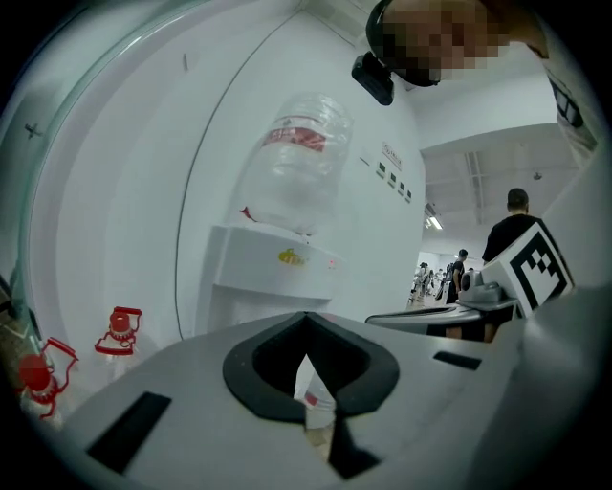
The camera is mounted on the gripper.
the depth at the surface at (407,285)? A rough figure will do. About 105 cm.
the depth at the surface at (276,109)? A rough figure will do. About 46 cm.
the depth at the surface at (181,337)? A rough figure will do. About 36 cm.
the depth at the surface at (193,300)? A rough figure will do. About 39 cm.
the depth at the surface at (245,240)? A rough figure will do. About 22 cm.
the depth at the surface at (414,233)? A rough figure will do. About 104 cm.
